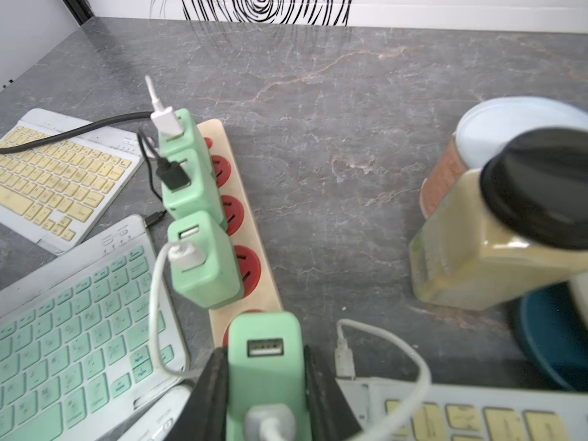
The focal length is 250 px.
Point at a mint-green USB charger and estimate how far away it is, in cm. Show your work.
Pixel: (267, 374)
Edges: (228, 376), (304, 376)
Span in pixels = 304 - 228 = 76 px
Physical span ≈ 2.5 cm
Depth = focal length * physical span / span in pixels = 250 * 2.5 / 76 = 8.2 cm
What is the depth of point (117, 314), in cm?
19.6
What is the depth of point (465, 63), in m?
0.27
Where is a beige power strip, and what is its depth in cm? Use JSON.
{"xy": [262, 300], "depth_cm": 15.8}
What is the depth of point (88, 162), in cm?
29.1
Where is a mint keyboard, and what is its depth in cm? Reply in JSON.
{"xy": [44, 372], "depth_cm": 18.4}
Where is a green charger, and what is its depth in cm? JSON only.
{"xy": [194, 198], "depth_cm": 14.2}
